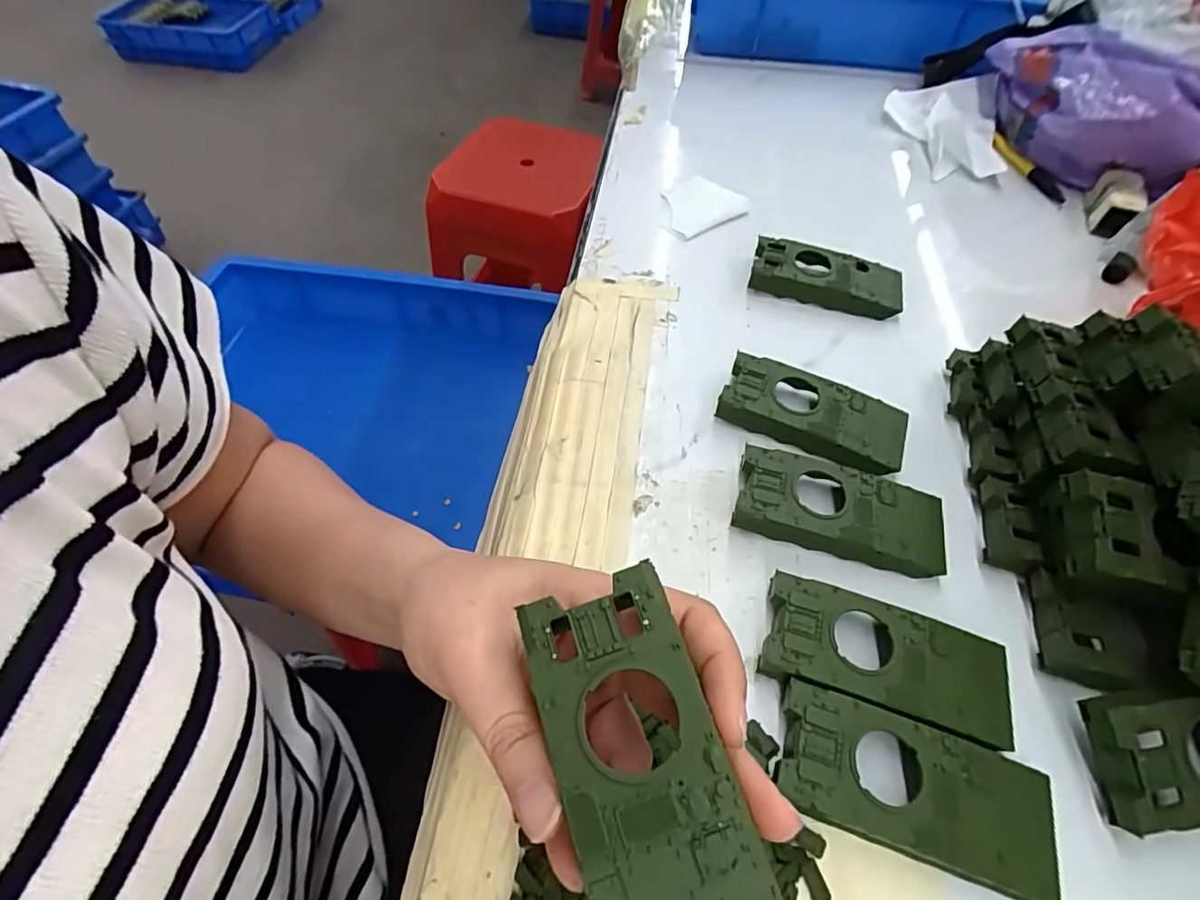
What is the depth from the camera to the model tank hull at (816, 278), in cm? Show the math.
Opposite edges: (753, 262), (903, 298)
True span across the line of sight ≈ 11.1 cm
Span in the image = √((903 - 753)² + (298 - 262)²) = 154 px
Focal length ≈ 560 px
Depth = focal length · true span / span in the image = 560 · 11.1 / 154 = 40.4 cm
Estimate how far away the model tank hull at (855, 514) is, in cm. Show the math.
Opposite edges: (740, 483), (944, 540)
True span across the line of sight ≈ 11.1 cm
Span in the image = √((944 - 740)² + (540 - 483)²) = 212 px
Depth = focal length · true span / span in the image = 560 · 11.1 / 212 = 29.3 cm
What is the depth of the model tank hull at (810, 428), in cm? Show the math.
Opposite edges: (723, 386), (903, 452)
True span across the line of sight ≈ 11.3 cm
Span in the image = √((903 - 723)² + (452 - 386)²) = 192 px
Depth = focal length · true span / span in the image = 560 · 11.3 / 192 = 33.0 cm
